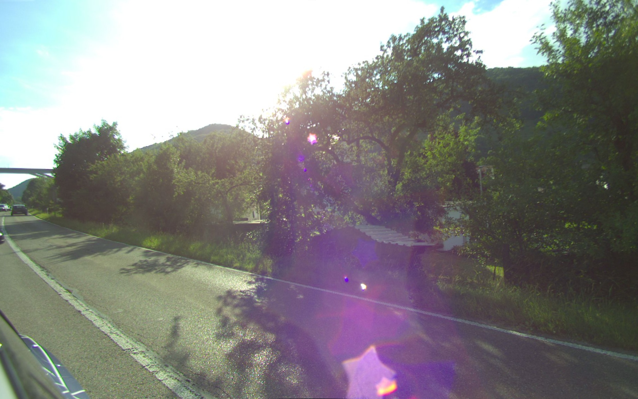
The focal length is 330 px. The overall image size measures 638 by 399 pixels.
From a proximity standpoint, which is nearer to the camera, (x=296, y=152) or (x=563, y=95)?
(x=563, y=95)

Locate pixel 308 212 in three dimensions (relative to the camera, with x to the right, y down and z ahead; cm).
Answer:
(-16, 43, 1015)

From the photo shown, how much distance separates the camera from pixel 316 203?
9.42 metres

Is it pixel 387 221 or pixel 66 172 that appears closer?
pixel 387 221

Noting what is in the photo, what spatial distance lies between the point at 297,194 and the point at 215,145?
14.1m

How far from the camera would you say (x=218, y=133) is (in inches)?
881

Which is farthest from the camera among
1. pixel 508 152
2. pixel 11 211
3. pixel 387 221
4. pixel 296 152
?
pixel 11 211

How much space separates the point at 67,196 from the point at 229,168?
16385 millimetres

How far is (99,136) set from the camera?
30.3 m

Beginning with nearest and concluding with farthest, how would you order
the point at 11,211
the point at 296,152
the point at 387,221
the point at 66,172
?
the point at 296,152 → the point at 387,221 → the point at 66,172 → the point at 11,211

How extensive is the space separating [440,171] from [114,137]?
30.6m

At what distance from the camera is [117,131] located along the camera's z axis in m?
30.8

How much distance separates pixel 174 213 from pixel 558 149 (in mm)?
16847

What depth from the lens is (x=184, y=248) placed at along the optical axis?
10.1 meters

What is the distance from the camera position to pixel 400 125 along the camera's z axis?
1084 cm

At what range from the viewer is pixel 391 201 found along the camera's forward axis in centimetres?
1177

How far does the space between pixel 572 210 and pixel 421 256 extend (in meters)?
3.81

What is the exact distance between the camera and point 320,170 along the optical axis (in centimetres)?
932

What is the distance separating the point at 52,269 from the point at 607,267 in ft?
36.4

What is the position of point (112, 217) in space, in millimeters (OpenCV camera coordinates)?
(-14015, 1302, 23075)

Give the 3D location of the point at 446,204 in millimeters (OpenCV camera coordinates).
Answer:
(4372, 194, 10931)

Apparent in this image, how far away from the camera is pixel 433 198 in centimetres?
1119
